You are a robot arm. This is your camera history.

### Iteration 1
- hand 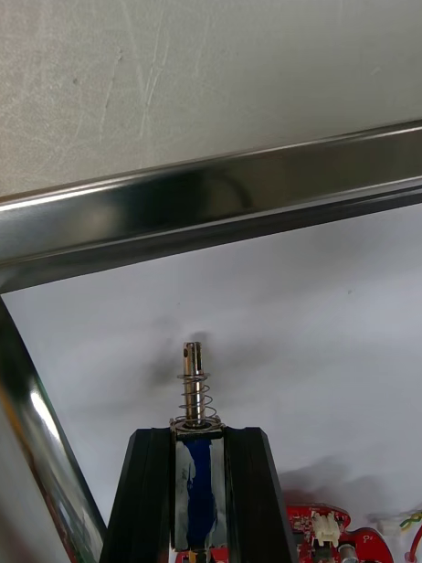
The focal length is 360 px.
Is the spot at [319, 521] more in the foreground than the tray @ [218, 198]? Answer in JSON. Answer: {"value": false}

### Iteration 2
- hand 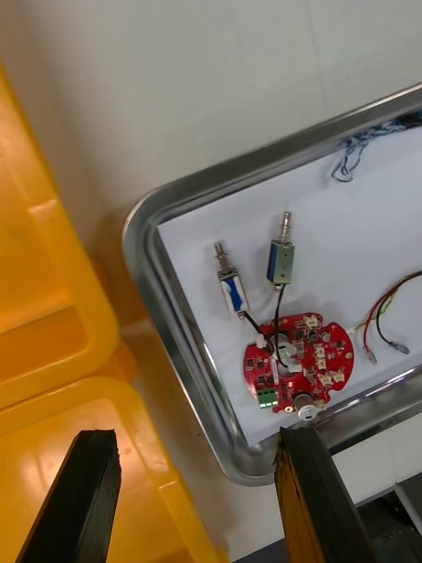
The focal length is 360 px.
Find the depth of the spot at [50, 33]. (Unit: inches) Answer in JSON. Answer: {"value_in": 7.8}
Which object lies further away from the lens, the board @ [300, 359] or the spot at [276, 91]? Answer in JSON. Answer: {"value": "board @ [300, 359]"}
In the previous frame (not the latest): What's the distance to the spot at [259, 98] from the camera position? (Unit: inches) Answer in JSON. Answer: {"value_in": 3.6}
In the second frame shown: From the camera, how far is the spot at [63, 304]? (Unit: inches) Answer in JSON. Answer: {"value_in": 9.7}

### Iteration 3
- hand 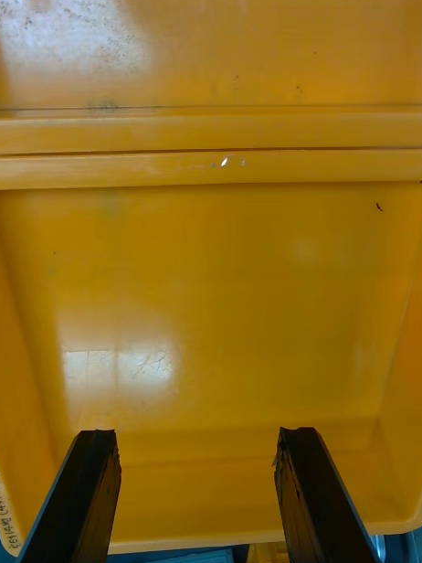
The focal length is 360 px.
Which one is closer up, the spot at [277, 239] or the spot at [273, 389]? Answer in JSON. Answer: {"value": "spot at [277, 239]"}
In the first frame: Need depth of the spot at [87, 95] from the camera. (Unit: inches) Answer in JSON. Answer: {"value_in": 3.4}
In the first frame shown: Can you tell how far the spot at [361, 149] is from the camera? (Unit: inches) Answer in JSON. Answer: {"value_in": 2.7}
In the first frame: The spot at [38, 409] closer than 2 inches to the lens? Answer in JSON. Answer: {"value": false}
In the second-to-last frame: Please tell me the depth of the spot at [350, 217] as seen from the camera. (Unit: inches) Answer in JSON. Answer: {"value_in": 10.8}
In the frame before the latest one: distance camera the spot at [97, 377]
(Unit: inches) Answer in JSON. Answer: {"value_in": 7.8}
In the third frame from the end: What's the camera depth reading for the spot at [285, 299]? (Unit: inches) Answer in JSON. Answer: {"value_in": 4.5}
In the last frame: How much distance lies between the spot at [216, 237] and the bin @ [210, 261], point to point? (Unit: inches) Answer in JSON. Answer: {"value_in": 0.7}
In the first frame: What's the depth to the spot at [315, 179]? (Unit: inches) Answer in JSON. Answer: {"value_in": 2.8}
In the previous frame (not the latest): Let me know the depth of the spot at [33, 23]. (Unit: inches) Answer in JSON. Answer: {"value_in": 7.7}
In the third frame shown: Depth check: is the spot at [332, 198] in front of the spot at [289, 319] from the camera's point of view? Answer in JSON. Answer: {"value": true}
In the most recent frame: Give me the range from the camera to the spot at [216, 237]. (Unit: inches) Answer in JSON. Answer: {"value_in": 9.9}
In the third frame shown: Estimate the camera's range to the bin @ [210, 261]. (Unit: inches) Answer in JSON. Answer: {"value_in": 10.2}
